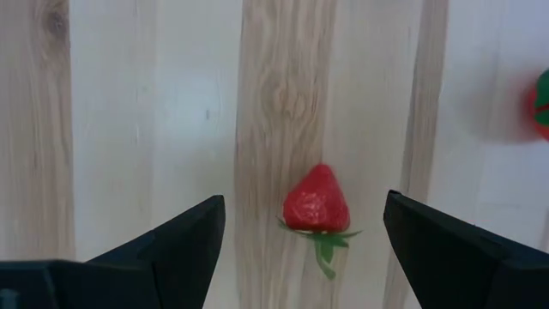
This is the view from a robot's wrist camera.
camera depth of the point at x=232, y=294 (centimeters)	15.8
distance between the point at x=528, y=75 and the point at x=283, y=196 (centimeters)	14.1
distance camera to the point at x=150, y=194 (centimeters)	14.9
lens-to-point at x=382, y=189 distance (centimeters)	14.9
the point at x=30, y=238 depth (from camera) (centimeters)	15.2
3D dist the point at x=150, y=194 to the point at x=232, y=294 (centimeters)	7.3
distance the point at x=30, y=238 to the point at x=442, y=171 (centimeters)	22.8
